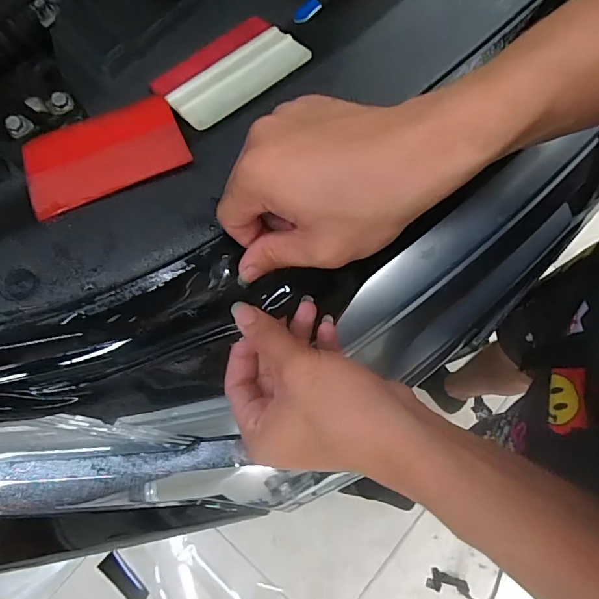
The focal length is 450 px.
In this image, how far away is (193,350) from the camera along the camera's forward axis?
0.29 m

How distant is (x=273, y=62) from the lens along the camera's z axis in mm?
321

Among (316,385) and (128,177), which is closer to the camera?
(316,385)

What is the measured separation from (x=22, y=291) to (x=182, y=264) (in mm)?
95

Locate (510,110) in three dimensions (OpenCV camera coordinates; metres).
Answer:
(0.101, -0.090, 0.215)

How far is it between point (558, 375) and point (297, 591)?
3.308ft

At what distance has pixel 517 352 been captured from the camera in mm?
716

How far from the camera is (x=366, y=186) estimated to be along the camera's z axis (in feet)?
0.71

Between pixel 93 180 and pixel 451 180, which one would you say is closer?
pixel 451 180

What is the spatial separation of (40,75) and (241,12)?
0.16 meters

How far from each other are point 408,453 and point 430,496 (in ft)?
0.08

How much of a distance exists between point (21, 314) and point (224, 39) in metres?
0.24

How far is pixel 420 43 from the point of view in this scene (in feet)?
1.07

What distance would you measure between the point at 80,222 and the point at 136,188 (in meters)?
0.04

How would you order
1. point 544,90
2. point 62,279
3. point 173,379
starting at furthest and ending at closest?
point 173,379, point 62,279, point 544,90

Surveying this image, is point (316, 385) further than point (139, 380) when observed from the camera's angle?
No

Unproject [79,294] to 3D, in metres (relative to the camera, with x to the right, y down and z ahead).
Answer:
(-0.134, -0.003, 0.275)

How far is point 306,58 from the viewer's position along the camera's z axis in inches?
12.62

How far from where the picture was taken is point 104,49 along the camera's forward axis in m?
0.33

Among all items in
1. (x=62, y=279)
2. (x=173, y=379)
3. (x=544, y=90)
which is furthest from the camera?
(x=173, y=379)

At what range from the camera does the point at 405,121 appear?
0.22 meters

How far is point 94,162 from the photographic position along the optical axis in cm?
29.2

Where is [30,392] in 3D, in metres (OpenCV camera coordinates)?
(-0.165, 0.057, 0.277)
